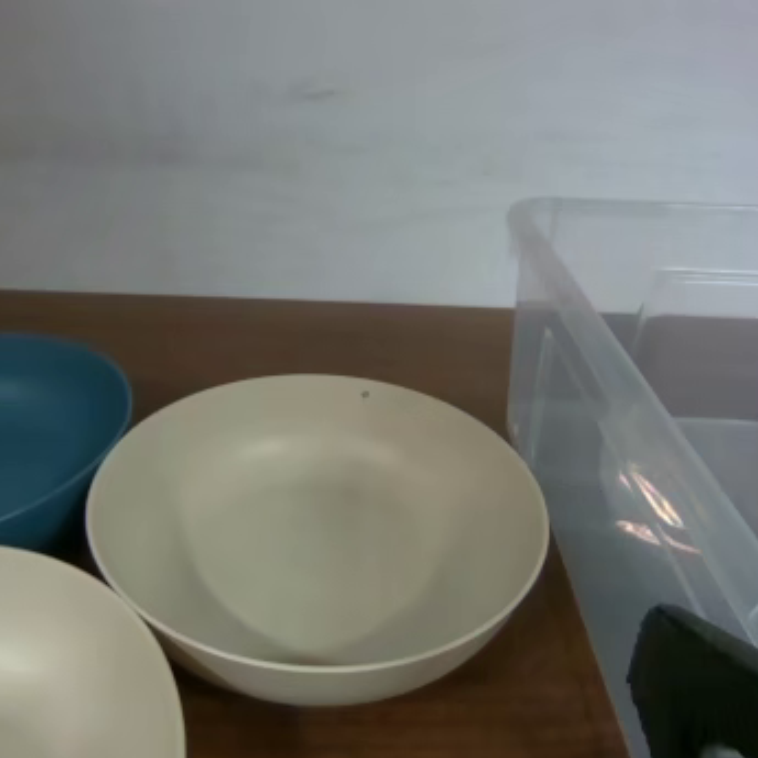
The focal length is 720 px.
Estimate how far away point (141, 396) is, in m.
0.483
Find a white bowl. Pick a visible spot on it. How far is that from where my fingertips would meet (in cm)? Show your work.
Where the fingertips would meet: pixel (294, 649), depth ≈ 9.5 cm
White bowl: pixel (315, 517), depth ≈ 37.1 cm
Forward = object depth − fingertip depth = 37.1 − 9.5 = 27.6 cm
Right of the fingertips ≈ 0.8 cm
Down from the fingertips ≈ 2.9 cm
Distance = √(forward² + right² + down²) = √(27.6² + 0.8² + 2.9²) = 27.8 cm
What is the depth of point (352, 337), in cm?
56.5
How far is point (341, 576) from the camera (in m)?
0.336
